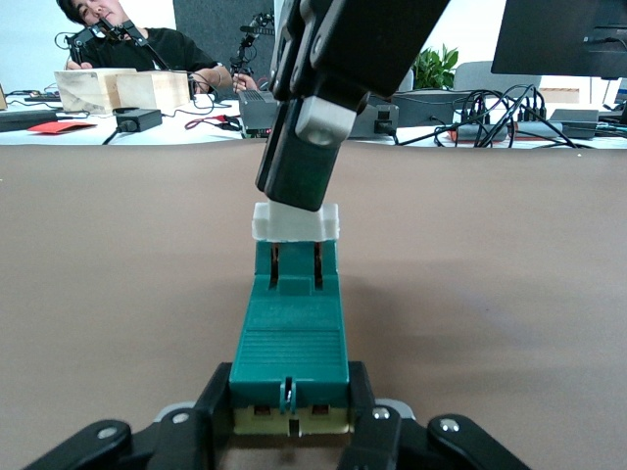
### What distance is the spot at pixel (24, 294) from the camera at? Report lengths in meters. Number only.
0.228

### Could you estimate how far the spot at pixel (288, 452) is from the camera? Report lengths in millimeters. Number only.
137

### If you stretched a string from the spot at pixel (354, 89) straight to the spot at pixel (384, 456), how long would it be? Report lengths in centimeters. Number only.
12.2

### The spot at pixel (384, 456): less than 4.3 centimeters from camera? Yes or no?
No.

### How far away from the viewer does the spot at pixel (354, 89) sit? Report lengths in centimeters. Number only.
14.5

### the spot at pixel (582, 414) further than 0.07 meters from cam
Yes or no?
Yes.

